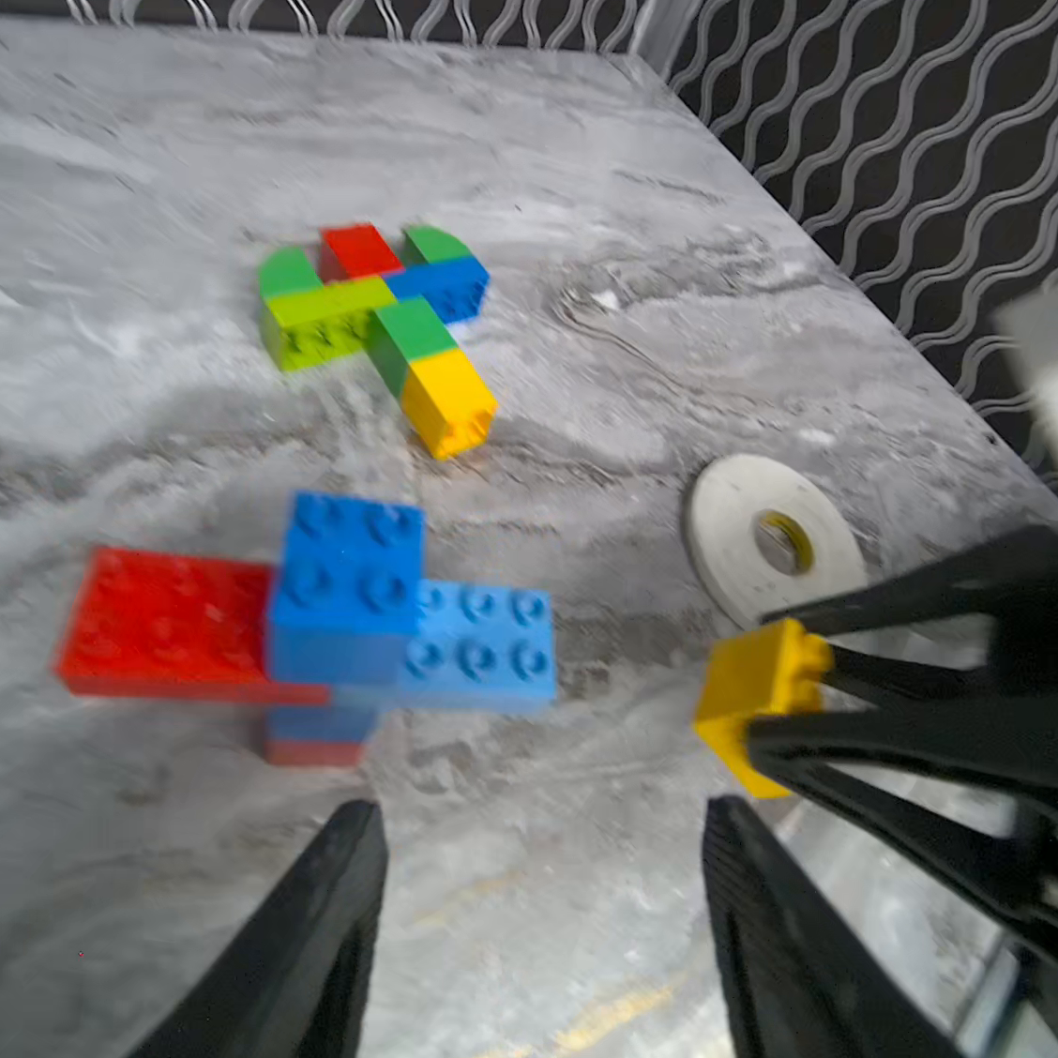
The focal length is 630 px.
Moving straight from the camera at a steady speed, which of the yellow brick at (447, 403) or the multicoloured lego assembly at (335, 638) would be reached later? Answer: the yellow brick
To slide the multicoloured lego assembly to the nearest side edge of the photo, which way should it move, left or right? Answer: left
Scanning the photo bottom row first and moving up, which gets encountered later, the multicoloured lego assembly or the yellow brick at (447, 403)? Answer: the yellow brick
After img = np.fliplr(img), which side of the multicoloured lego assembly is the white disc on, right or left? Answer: left
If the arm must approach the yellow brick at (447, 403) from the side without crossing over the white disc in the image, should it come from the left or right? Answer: left
